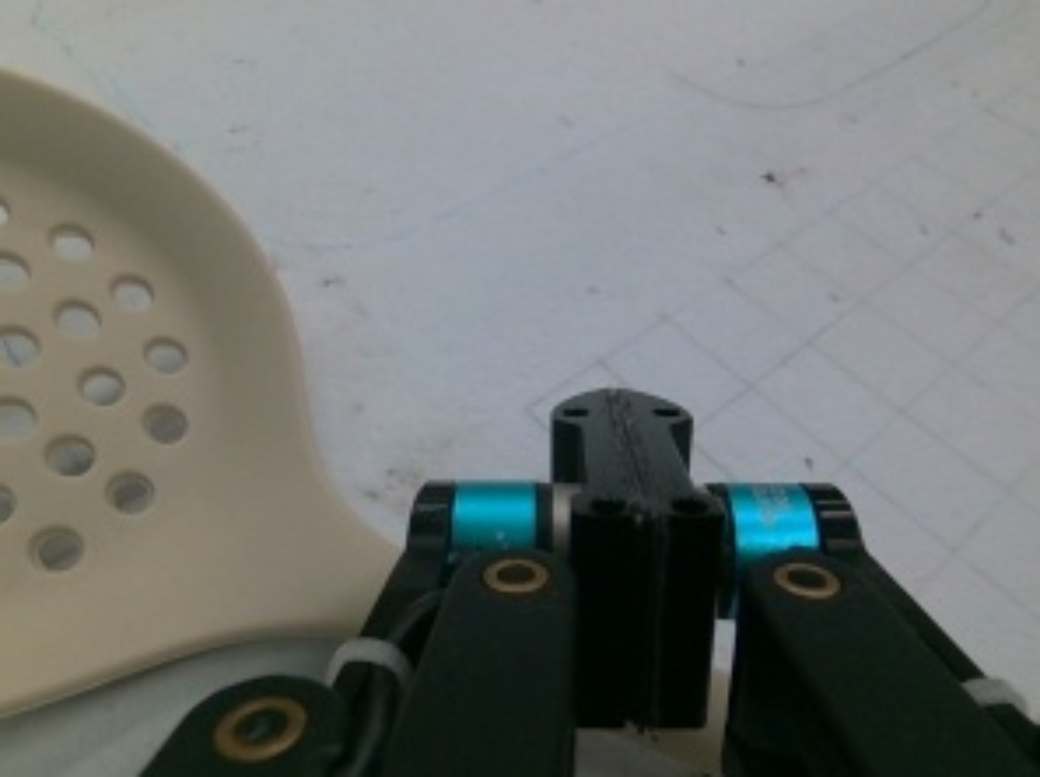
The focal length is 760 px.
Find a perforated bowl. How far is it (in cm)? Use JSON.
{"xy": [71, 516], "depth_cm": 10.0}
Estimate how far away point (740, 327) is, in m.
0.164
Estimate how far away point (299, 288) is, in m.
0.164
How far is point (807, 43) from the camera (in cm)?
24.1
